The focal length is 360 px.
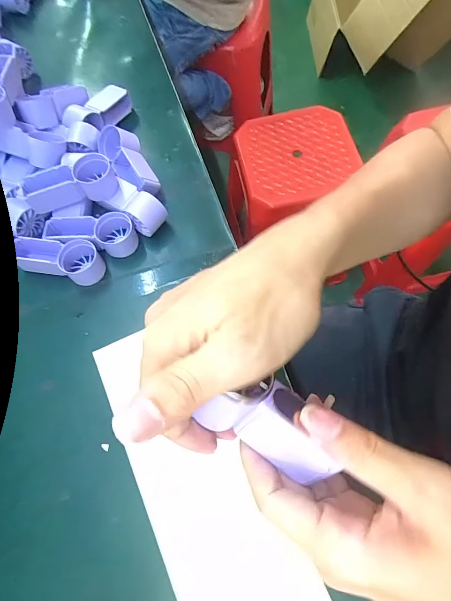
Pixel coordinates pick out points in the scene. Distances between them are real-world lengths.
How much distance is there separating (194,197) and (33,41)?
0.466 m

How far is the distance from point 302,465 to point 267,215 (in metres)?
0.667

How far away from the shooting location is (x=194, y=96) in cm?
107.2

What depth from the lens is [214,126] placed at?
48.93 inches

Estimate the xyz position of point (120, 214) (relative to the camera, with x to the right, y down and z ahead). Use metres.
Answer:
(-0.113, -0.092, 0.381)

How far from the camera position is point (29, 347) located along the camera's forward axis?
1.185 feet

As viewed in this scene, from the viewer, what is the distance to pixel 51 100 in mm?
431

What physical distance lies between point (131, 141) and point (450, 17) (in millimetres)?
1397

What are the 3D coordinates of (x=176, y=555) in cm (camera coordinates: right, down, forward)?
(-3.9, 20.2, 28.2)

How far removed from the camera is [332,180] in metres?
0.813

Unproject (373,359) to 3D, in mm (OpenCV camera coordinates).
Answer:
(192, 77, 460)

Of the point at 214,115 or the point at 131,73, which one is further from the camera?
the point at 214,115

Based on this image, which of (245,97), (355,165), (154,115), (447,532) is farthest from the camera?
(245,97)

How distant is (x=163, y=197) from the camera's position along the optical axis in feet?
1.377

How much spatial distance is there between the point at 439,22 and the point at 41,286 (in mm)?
1554

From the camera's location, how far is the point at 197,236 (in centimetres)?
40.1

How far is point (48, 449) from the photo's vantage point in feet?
1.060

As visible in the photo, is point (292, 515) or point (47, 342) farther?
point (47, 342)

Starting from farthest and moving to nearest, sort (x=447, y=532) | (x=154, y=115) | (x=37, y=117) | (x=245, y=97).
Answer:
(x=245, y=97) → (x=154, y=115) → (x=37, y=117) → (x=447, y=532)

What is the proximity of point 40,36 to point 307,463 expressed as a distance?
77.0 centimetres

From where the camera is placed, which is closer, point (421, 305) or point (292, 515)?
point (292, 515)

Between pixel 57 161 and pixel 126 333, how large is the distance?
21.9 cm

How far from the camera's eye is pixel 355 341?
480 millimetres
